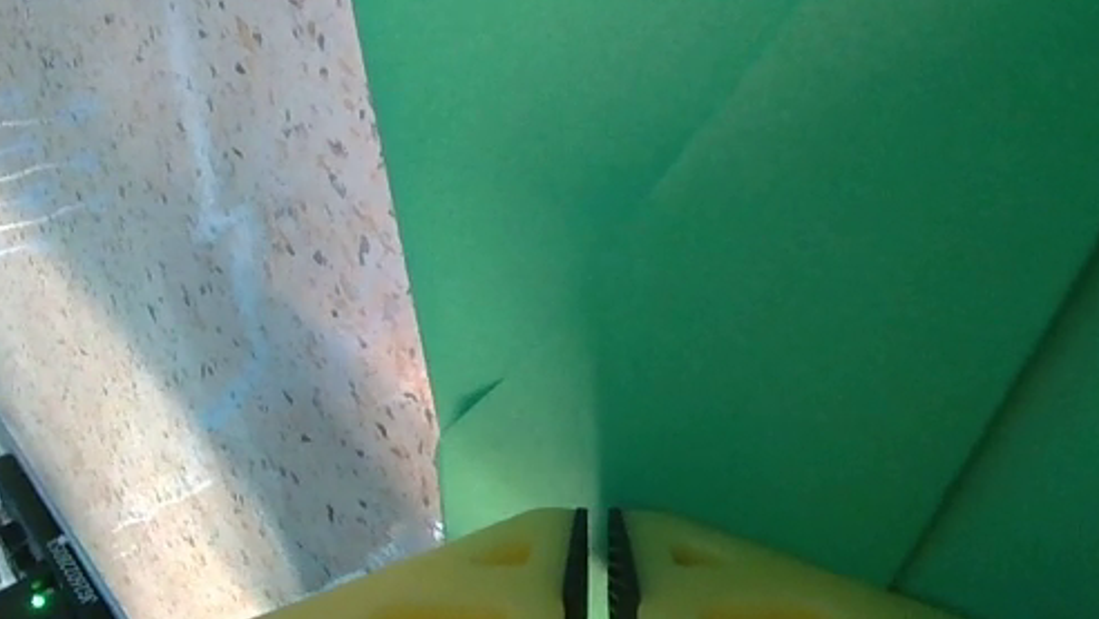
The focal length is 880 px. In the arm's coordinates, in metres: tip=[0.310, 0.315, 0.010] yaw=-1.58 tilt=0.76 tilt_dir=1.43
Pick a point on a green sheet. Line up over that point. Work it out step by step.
Green sheet: pixel (834, 284)
Spot straight below the gripper: (606, 545)
Gap right in the image ≈ 0.024 m
Gap up in the image ≈ 0.038 m
Image right, in the arm's axes = (cos(yaw), sin(yaw)) = (cos(-1.58), sin(-1.58)) = (-0.009, -1.000)
Image up, in the arm's axes = (-sin(yaw), cos(yaw)) = (1.000, -0.009)
Move = gap right · image right + gap up · image up = 0.024 · (-0.009, -1.000) + 0.038 · (1.000, -0.009) = (0.038, -0.024) m
Target = tip + move = (0.310, 0.315) + (0.038, -0.024) = (0.348, 0.291) m
Length of the move = √(0.038² + (-0.024)²) = 0.045 m
Already lined up (within 0.02 m)? 0.045 ≥ 0.02, so no
